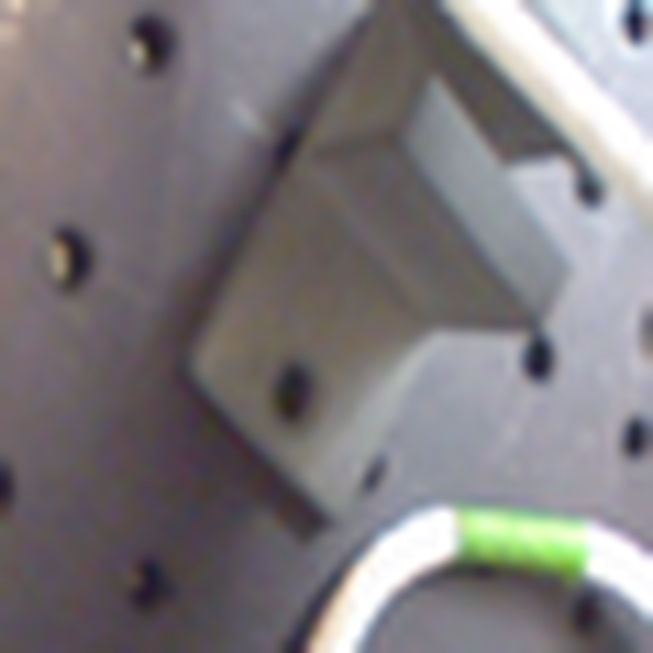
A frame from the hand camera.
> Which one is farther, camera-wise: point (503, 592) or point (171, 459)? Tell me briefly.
From the camera's viewpoint, the farther of point (503, 592) and point (171, 459) is point (503, 592).
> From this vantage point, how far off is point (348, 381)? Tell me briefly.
The camera is separated from point (348, 381) by 16.5cm.
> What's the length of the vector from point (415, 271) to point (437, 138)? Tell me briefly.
The distance of point (415, 271) from point (437, 138) is about 2.3cm.
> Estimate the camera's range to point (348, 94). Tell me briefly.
Point (348, 94) lies at roughly 15.9cm from the camera.
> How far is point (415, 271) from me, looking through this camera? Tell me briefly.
The estimated depth of point (415, 271) from the camera is 16.1cm.
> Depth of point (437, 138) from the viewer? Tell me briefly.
Looking through the camera, point (437, 138) is about 14.1cm away.
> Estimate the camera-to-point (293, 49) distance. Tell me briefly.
The estimated depth of point (293, 49) from the camera is 16.3cm.
